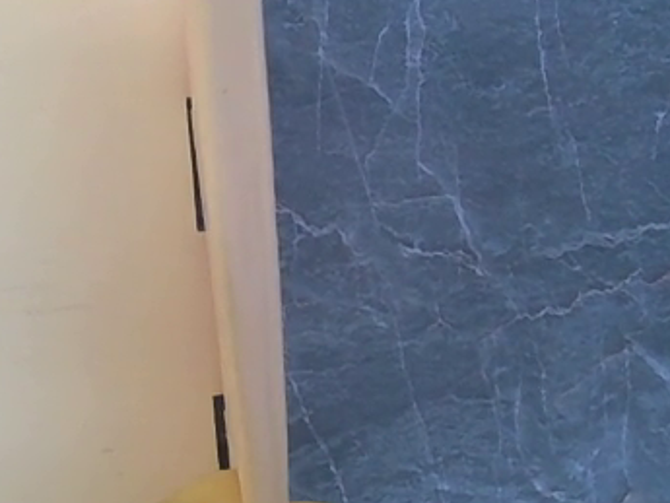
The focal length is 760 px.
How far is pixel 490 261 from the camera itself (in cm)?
13.5

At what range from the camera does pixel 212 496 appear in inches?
3.41

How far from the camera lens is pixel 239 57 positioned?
0.07 metres

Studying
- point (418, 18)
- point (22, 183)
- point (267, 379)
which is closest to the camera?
point (267, 379)

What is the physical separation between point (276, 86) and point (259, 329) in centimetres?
5.8

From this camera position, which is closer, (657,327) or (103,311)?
(103,311)

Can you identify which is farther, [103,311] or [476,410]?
[476,410]

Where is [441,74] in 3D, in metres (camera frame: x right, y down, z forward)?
(0.018, -0.030, 0.131)

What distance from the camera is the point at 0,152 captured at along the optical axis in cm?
10.8

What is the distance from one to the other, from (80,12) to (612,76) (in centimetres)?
9.4

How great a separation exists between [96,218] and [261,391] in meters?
0.05

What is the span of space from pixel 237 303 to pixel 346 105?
5.9 cm

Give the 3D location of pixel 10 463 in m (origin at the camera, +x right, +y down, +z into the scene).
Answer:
(-0.048, 0.031, 0.109)

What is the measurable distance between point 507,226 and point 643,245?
0.03 metres

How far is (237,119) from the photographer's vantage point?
7.6 centimetres

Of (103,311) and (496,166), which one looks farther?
(496,166)

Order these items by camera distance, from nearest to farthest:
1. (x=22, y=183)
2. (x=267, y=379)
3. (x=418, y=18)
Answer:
(x=267, y=379), (x=22, y=183), (x=418, y=18)

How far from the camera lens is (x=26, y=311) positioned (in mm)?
109

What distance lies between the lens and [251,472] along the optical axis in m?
0.08

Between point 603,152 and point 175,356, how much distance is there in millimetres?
84

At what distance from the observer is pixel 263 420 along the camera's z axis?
3.05 inches

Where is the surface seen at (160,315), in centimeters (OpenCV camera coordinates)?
(-2.6, 1.0, 11.3)

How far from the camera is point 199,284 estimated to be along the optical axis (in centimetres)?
11.5
